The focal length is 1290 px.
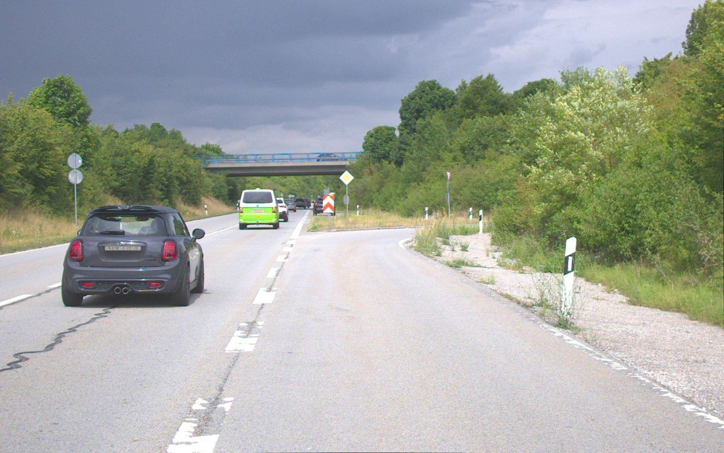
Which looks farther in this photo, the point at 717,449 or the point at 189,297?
the point at 189,297

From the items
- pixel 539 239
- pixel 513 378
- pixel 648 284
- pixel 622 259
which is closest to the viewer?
pixel 513 378

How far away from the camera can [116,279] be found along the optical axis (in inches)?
659

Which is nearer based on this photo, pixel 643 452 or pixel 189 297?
pixel 643 452

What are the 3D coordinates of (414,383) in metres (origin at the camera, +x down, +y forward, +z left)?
(1.27, 10.24, -0.44)

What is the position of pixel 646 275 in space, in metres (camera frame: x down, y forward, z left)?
(0.98, 23.60, -5.25)

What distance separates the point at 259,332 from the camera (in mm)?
14156

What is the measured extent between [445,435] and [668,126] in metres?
27.2

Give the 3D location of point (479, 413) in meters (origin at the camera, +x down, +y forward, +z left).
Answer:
(1.32, 8.93, -0.83)

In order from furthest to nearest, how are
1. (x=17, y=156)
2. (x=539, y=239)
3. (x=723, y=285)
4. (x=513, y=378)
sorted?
(x=17, y=156)
(x=539, y=239)
(x=723, y=285)
(x=513, y=378)

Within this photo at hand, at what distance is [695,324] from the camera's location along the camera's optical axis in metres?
17.4

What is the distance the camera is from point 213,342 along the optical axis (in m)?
13.1

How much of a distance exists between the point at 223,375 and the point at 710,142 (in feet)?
68.1

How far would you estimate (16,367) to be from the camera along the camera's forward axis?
11.2 m

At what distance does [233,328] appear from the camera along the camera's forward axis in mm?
14510

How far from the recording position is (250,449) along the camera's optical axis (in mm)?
7637

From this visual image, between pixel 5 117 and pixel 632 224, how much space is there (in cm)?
3183

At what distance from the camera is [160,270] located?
1674 centimetres

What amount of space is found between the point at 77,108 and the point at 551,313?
63.4m

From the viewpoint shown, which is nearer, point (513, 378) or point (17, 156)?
point (513, 378)

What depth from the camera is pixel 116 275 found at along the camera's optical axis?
54.9 ft

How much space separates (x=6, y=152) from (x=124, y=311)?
37722 mm

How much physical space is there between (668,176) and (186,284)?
13441mm
